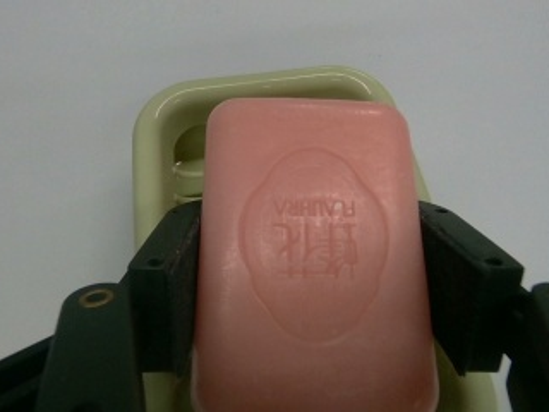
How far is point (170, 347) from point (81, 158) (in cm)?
10.4

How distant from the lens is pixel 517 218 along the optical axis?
0.144m

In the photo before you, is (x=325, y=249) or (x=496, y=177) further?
(x=496, y=177)

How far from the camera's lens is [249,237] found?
7.9 cm

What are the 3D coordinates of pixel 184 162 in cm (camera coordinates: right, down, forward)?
(-3.2, -1.5, 13.0)

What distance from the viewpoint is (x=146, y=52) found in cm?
16.5

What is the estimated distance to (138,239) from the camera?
92mm

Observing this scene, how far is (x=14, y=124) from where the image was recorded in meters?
0.149

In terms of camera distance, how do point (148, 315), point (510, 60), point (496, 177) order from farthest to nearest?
point (510, 60), point (496, 177), point (148, 315)

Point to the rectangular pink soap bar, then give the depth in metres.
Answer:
(314,249), 0.078 metres

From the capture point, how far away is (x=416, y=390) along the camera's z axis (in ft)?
0.243

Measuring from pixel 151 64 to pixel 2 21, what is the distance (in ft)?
0.245

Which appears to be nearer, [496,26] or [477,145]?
[477,145]

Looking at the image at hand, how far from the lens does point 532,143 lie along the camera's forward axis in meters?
0.157

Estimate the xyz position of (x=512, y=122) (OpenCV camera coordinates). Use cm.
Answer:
(10.2, -3.6, 16.1)

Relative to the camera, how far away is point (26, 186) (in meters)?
0.139

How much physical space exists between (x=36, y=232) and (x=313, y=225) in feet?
0.356

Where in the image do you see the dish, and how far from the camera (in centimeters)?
(160, 129), 11.6 centimeters

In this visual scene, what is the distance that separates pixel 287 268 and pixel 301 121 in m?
0.034
